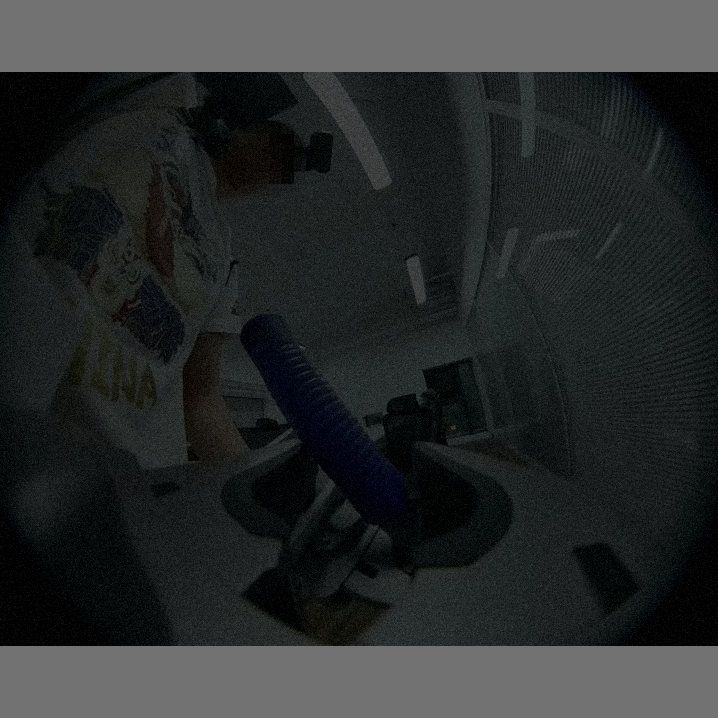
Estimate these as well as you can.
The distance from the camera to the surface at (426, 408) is 143 cm.
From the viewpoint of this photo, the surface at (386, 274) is 327 cm away.
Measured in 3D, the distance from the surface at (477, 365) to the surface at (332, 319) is 374 cm.
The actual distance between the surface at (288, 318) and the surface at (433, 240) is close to 366 cm.
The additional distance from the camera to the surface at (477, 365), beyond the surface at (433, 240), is 72 cm.
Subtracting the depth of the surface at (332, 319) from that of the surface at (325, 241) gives -203 cm.
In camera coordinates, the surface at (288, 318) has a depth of 399 cm.
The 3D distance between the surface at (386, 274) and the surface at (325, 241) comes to 141 cm.
